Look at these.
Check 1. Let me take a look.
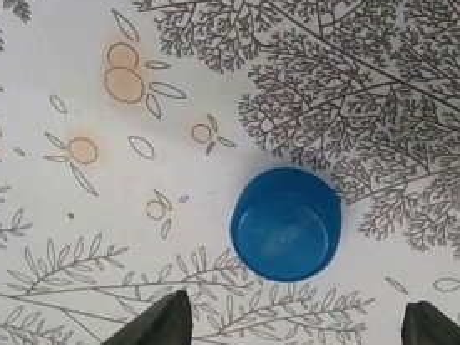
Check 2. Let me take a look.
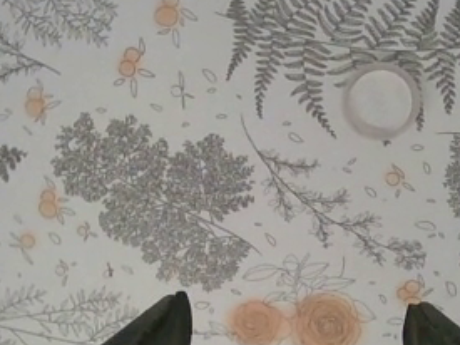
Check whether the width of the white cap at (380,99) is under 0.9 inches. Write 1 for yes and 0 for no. 0
